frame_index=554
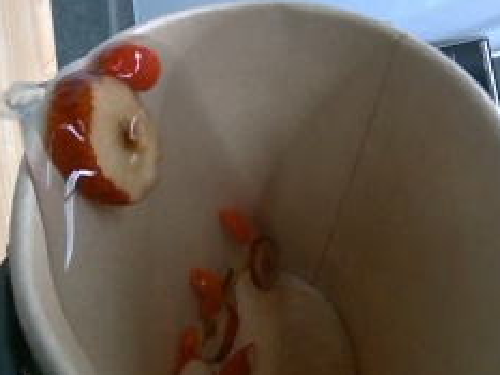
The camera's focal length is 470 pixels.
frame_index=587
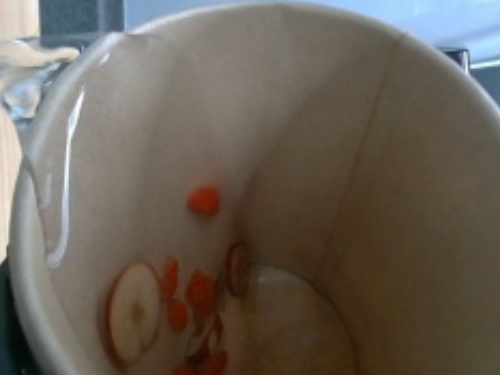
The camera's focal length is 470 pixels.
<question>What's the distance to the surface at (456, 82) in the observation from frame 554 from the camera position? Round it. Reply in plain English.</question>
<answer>The surface at (456, 82) in the observation from frame 554 is at a depth of 0.08 m.</answer>
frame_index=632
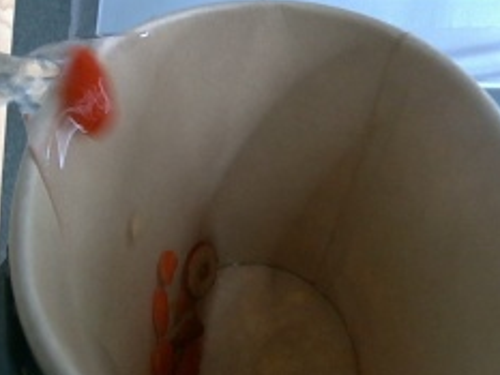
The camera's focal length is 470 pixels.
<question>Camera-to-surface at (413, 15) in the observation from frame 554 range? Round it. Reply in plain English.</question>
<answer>The distance between the lens and the surface at (413, 15) in the observation from frame 554 is 1.32 m.</answer>
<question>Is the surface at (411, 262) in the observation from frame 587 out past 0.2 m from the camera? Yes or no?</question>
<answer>no</answer>
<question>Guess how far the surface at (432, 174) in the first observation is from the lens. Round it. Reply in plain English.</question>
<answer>From where the picture was taken, the surface at (432, 174) in the first observation is about 0.09 m away.</answer>
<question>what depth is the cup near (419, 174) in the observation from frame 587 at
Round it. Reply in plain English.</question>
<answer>The picture puts the cup near (419, 174) in the observation from frame 587 at a depth of 0.09 m.</answer>
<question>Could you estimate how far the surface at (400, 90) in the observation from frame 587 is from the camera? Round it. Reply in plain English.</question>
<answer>The camera depth at the surface at (400, 90) in the observation from frame 587 is 0.09 m.</answer>
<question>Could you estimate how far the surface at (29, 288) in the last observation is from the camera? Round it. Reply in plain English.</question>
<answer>In camera coordinates, the surface at (29, 288) in the last observation has a depth of 0.06 m.</answer>
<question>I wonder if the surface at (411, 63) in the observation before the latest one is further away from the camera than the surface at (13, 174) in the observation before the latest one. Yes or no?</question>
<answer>no</answer>
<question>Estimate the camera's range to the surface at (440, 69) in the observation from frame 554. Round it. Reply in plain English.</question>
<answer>The depth of the surface at (440, 69) in the observation from frame 554 is 0.08 m.</answer>
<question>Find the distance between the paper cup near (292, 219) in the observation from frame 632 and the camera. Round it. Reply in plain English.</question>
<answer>Along the camera's viewing axis, the paper cup near (292, 219) in the observation from frame 632 is 0.14 m out.</answer>
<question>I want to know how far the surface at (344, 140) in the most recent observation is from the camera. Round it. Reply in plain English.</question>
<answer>The surface at (344, 140) in the most recent observation has a depth from the camera of 0.11 m.</answer>
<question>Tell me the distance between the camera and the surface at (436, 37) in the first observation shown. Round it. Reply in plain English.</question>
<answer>The picture puts the surface at (436, 37) in the first observation shown at a depth of 1.54 m.</answer>
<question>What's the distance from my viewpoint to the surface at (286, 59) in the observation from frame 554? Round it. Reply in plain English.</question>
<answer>As far as I can tell, the surface at (286, 59) in the observation from frame 554 is 0.10 m from the camera.</answer>
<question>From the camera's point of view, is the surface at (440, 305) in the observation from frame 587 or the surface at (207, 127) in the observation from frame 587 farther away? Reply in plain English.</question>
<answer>Depth comparison of the surface at (207, 127) in the observation from frame 587 and the surface at (440, 305) in the observation from frame 587: the farther is the surface at (207, 127) in the observation from frame 587.</answer>
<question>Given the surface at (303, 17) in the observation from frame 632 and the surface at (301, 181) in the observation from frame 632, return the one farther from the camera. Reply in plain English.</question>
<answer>Of the pair the surface at (303, 17) in the observation from frame 632 and the surface at (301, 181) in the observation from frame 632, the one farther out is the surface at (301, 181) in the observation from frame 632.</answer>
